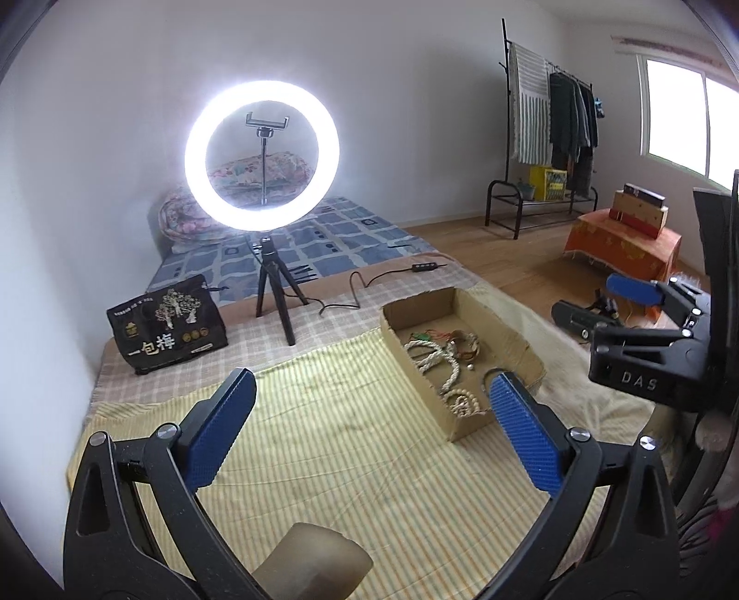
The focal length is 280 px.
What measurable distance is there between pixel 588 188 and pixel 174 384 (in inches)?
114.94

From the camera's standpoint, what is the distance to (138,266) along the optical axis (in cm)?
76.5

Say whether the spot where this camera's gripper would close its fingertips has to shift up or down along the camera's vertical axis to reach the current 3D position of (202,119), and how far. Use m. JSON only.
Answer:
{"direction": "up", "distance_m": 0.292}

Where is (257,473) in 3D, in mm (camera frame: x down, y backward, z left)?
(233, -289, 144)

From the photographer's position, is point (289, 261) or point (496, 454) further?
point (289, 261)

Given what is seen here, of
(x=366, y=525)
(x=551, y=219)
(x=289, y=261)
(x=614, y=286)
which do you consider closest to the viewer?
(x=614, y=286)

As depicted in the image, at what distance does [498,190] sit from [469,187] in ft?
0.789

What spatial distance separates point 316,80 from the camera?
130.5 centimetres

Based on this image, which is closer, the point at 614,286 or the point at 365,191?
the point at 614,286

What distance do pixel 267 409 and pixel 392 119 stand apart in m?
1.802

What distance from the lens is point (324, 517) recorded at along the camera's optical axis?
0.244m

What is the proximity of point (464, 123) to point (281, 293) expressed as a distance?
1.995m

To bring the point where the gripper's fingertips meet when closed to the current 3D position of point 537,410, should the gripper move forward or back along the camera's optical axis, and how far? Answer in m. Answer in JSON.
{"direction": "back", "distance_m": 0.051}

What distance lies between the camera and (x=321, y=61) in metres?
1.249

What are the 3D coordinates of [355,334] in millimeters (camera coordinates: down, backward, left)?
(80, -532, 28)

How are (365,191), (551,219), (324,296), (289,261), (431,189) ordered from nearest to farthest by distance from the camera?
1. (324,296)
2. (289,261)
3. (365,191)
4. (431,189)
5. (551,219)

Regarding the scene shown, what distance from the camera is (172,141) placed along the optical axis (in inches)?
44.18

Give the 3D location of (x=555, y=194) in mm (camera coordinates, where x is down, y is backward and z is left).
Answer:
(-803, -1896, -1534)

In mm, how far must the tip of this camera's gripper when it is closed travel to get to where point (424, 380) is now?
244

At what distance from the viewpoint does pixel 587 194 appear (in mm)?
1884

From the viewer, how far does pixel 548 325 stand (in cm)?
50.6

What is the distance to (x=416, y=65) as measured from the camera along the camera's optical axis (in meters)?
1.445

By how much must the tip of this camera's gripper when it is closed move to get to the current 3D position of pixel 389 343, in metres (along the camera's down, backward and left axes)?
(0.051, -0.339, -0.032)

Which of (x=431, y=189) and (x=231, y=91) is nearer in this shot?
(x=231, y=91)

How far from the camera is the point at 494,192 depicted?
2028 mm

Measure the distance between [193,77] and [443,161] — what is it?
1.767 meters

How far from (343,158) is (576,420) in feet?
5.666
